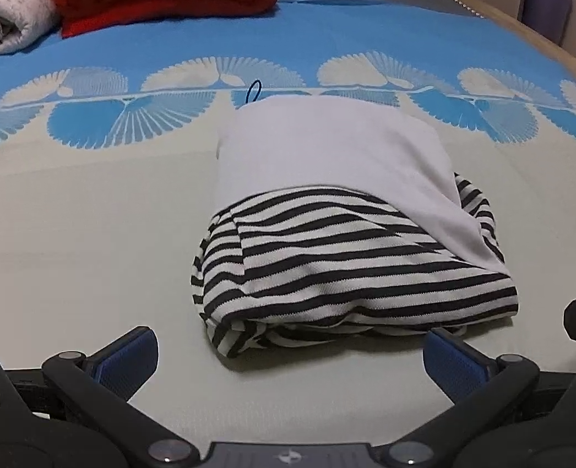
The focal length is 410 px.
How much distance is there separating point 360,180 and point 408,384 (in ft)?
0.578

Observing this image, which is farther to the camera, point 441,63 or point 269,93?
point 441,63

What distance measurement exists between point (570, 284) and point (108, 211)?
512 millimetres

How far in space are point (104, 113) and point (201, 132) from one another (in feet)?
0.577

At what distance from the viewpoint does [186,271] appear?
366 mm

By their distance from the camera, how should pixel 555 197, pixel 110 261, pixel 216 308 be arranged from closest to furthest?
pixel 216 308
pixel 110 261
pixel 555 197

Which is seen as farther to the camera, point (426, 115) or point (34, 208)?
point (426, 115)

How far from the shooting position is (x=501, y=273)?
0.326m

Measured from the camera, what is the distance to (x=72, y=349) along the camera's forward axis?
29.8cm

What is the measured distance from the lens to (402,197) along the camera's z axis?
0.356m

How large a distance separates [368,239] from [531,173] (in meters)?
0.371

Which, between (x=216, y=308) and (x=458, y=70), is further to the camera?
(x=458, y=70)

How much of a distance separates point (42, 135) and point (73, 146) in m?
0.082

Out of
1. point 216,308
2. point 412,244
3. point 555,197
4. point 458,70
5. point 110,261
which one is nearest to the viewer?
point 216,308

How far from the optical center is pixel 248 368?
302 mm

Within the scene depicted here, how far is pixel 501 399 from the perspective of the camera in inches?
2.91

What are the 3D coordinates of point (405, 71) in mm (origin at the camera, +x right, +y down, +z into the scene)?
(228, -317, 739)

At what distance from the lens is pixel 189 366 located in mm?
300

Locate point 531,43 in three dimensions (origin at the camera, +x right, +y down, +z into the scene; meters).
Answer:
(0.764, -0.600, 1.024)

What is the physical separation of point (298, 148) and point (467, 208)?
7.25 inches

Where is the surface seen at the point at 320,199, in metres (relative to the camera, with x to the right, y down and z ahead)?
(0.026, -0.028, 0.327)

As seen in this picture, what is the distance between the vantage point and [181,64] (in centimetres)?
71.5

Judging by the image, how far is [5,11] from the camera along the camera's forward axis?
718 millimetres
